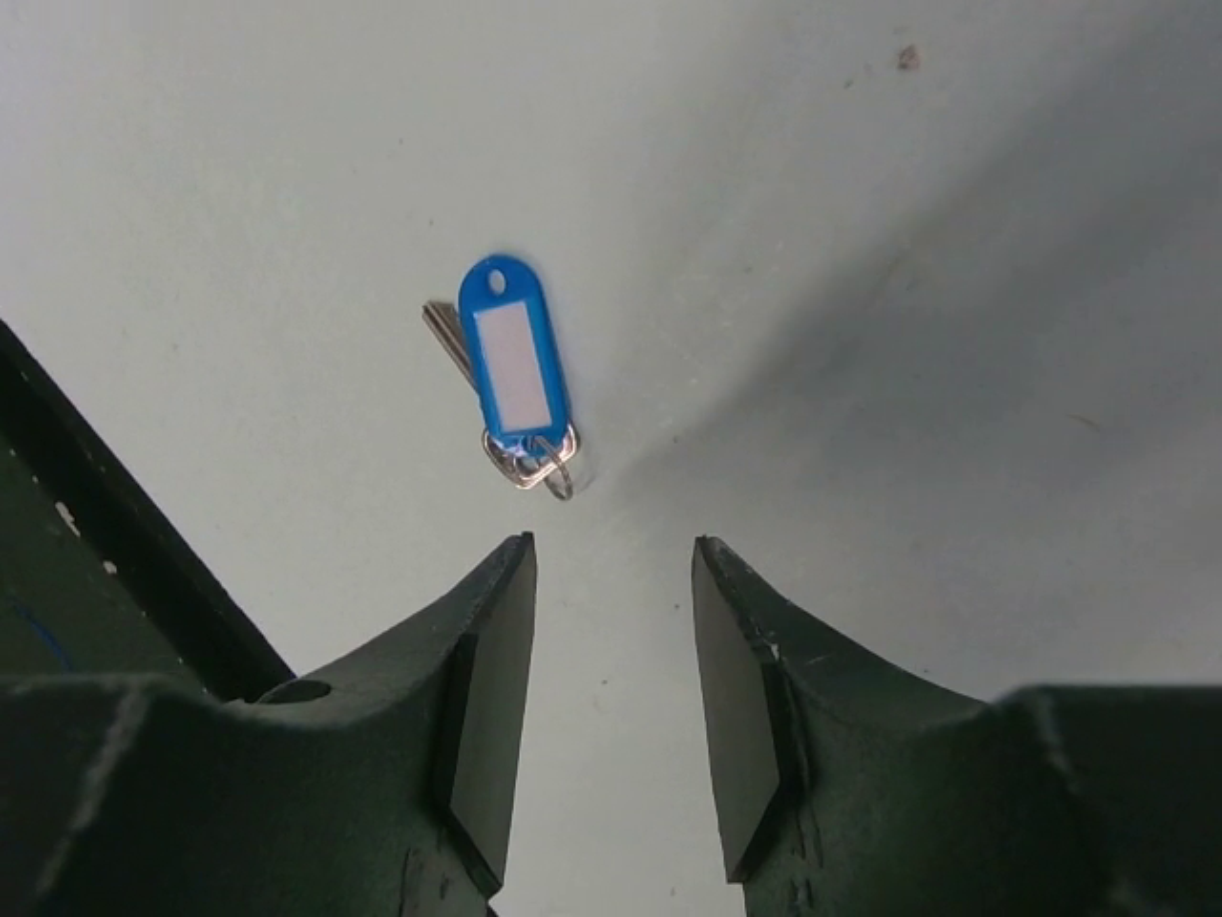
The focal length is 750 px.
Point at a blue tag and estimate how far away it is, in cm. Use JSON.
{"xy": [503, 306], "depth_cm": 17.9}
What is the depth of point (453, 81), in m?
0.17
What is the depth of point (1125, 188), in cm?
12.8
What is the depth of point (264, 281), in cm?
21.0
